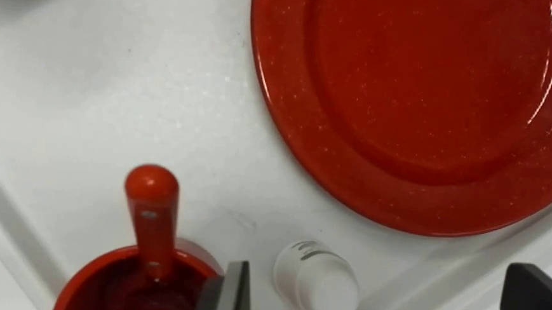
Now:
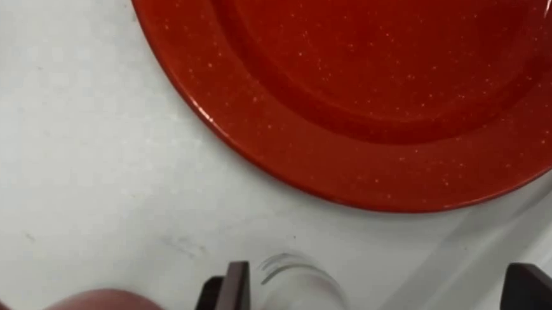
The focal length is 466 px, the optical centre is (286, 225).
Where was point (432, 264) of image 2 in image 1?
[415, 271]
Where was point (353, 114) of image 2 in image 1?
[385, 152]
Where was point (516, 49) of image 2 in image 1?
[509, 132]
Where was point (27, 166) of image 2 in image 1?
[141, 136]
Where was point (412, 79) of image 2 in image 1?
[432, 136]
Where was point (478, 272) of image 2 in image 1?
[445, 284]
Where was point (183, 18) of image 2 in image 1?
[284, 58]
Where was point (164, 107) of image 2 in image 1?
[250, 115]
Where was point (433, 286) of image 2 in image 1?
[411, 287]
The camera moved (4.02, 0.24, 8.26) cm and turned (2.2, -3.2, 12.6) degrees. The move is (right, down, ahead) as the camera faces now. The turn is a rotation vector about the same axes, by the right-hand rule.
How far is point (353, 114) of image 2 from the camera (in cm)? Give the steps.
In image 1: (385, 152)
Lens distortion: small
Without the rotation = (385, 152) rotated by (-2.2, 3.2, -12.6) degrees = (395, 147)
Shift in x = 395 - 353 = 42 px
Pixels from centre = 395 - 286 = 109 px
Depth = (focal length * move right - pixels from centre * move ahead) / shift = (466 * 4.02 - 109 * 8.26) / 42 = (1873.32 - 900.34) / 42 = 972.98 / 42 = 23.2 cm
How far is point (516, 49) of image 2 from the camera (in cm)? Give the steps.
In image 1: (509, 132)
Lens distortion: small
Without the rotation = (509, 132) rotated by (-2.2, 3.2, -12.6) degrees = (515, 98)
Shift in y = 98 - 49 = 49 px
Pixels from centre = 98 - 225 = -127 px
Depth = (focal length * move down - pixels from centre * move ahead) / shift = (466 * 0.24 - (-127) * 8.26) / 49 = (111.84 - (-1049.02)) / 49 = 1160.86 / 49 = 23.7 cm
